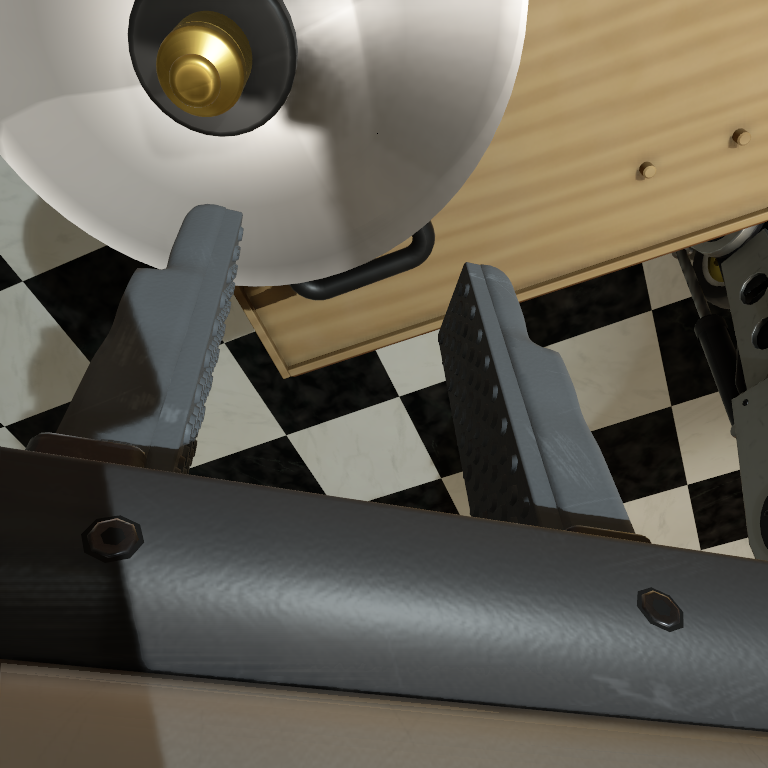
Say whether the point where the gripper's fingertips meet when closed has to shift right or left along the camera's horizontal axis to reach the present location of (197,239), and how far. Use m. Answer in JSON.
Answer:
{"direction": "left", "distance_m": 0.025}

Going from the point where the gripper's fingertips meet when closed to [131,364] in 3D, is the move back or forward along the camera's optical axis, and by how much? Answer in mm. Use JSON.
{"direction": "back", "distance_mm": 57}

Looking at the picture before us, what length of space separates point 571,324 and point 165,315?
1.429 meters

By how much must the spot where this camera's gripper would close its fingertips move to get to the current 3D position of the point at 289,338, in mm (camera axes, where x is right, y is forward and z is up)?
(-58, 343, 9)

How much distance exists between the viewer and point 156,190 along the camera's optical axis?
243 mm

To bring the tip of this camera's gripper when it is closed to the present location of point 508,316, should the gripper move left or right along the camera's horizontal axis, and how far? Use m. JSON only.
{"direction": "right", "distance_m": 0.032}

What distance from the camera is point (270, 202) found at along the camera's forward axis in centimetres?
24.6

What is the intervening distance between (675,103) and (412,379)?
1.147 m

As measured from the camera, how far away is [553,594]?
0.215 feet

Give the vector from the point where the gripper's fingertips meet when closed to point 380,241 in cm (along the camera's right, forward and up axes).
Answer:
(0.7, 12.2, 3.2)

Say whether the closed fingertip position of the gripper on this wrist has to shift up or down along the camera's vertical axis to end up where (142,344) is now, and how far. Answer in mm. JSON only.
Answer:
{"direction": "down", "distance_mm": 17}

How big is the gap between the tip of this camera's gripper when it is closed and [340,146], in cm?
10.0

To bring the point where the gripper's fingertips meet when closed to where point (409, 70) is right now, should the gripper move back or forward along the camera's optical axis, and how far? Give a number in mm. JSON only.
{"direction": "forward", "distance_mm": 71}

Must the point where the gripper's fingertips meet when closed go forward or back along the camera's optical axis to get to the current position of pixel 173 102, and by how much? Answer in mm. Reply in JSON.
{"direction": "forward", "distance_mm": 31}

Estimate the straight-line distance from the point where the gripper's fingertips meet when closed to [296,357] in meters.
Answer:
0.357

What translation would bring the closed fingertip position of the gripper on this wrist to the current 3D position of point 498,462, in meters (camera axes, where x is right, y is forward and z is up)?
(0.026, -0.043, -0.035)

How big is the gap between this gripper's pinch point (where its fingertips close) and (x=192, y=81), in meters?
0.067

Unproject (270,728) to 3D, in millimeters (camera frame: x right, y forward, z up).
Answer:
(-8, 48, -24)

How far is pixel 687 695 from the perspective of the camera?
6.0cm

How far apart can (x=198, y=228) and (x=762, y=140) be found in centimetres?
40.7
